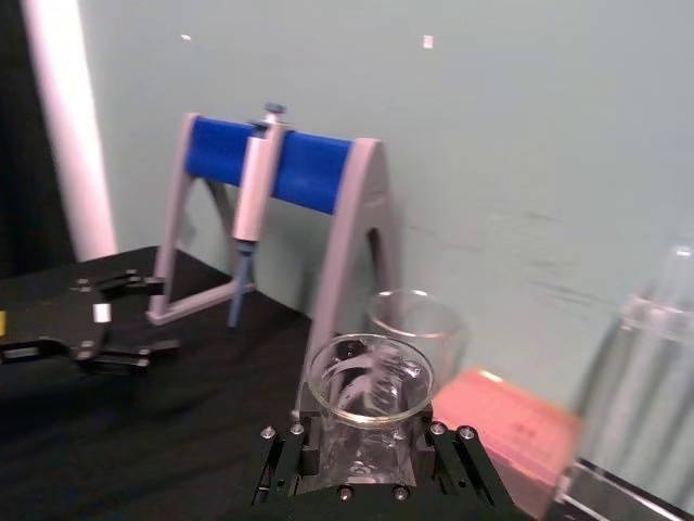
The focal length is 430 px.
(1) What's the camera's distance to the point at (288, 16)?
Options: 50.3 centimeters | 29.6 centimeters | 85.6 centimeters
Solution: 50.3 centimeters
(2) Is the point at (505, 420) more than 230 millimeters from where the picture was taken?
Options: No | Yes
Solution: Yes
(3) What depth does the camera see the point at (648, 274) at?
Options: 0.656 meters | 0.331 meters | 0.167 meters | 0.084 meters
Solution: 0.331 meters
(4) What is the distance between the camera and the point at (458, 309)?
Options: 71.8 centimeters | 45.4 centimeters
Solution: 45.4 centimeters
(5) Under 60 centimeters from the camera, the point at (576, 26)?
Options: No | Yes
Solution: Yes
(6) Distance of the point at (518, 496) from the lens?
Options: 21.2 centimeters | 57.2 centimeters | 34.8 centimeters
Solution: 34.8 centimeters
